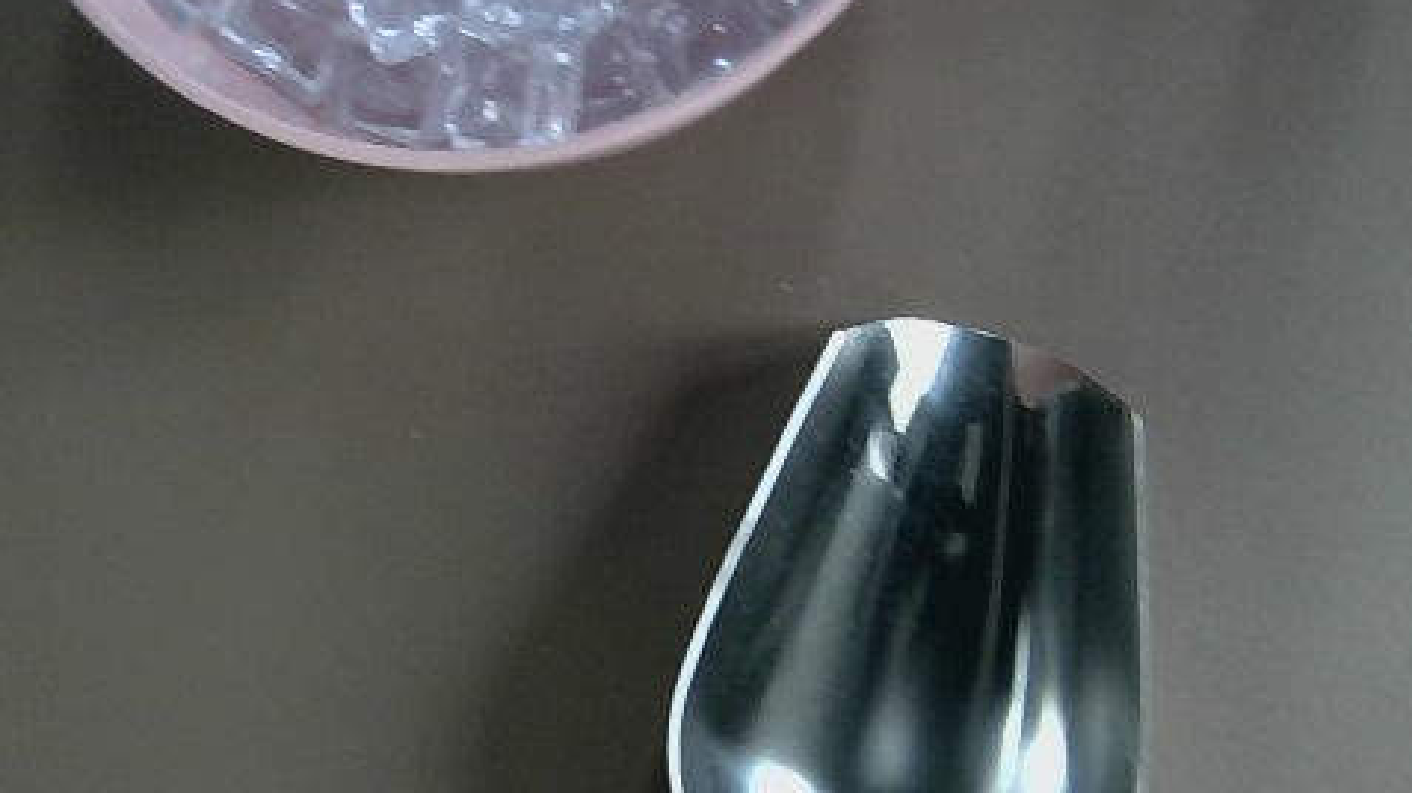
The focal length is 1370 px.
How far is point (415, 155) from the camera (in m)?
0.281
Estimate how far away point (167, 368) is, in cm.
35.1
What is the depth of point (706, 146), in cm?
33.7
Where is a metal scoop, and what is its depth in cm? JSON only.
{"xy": [910, 702], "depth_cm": 30.7}
